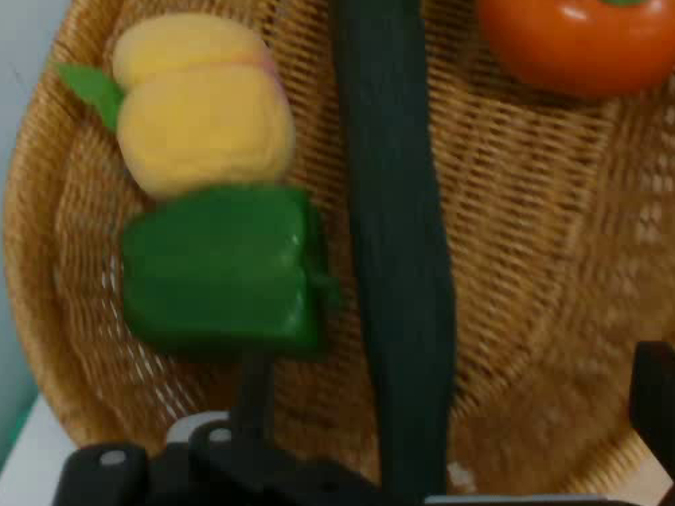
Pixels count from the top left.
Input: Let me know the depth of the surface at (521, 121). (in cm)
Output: 36.1cm
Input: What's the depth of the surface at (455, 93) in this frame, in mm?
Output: 369mm
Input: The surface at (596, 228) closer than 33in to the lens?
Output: yes
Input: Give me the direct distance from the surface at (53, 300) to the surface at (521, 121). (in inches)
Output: 8.3in
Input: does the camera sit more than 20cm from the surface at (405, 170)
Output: yes
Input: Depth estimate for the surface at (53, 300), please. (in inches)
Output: 12.5in
